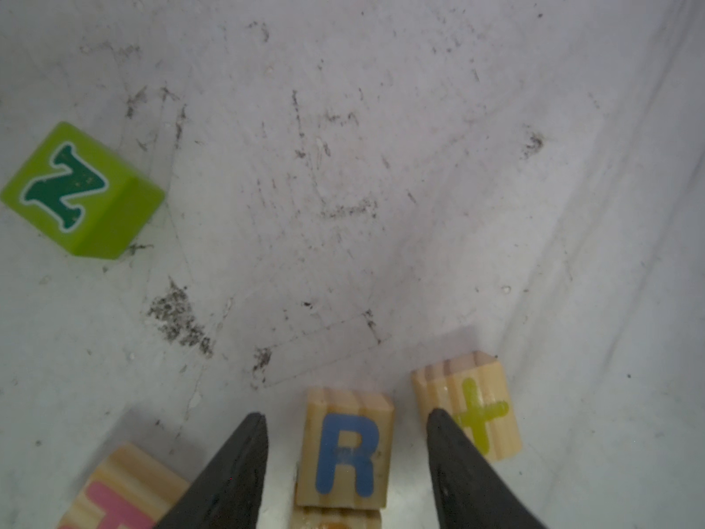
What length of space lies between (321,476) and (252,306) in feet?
0.19

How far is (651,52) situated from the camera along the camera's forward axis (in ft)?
0.45

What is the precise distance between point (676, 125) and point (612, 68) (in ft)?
0.12

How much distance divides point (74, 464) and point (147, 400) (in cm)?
3.1

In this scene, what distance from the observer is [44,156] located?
0.09m

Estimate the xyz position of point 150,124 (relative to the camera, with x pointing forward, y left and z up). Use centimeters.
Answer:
(11.0, 7.7, 5.0)

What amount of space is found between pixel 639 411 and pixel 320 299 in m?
0.14

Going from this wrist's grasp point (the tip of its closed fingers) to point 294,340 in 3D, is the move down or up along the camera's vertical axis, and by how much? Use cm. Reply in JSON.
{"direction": "up", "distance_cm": 2.2}

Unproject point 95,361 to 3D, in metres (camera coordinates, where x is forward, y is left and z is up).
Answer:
(0.104, 0.092, -0.032)

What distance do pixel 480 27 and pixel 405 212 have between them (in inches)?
3.30

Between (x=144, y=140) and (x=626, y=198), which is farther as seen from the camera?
(x=626, y=198)

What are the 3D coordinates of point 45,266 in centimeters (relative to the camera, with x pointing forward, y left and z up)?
(10.3, 11.0, -0.1)

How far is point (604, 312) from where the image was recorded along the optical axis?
0.13m

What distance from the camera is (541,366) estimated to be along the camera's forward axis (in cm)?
12.3

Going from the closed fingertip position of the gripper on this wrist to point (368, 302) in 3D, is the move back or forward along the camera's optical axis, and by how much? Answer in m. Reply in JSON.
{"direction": "forward", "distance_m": 0.020}

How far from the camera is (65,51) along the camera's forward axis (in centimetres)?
10.7

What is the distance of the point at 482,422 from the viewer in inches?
4.08

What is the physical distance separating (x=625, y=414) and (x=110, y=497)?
0.19 meters

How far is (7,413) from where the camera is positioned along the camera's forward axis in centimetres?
10.0

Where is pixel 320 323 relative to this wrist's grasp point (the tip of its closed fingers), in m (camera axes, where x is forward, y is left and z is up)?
(0.017, 0.010, 0.028)

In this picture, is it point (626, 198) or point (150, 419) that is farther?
point (626, 198)

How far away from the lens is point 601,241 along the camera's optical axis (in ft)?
0.42

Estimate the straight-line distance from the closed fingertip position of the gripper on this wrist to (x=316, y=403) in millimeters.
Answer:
12

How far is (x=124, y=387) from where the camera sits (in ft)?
0.34
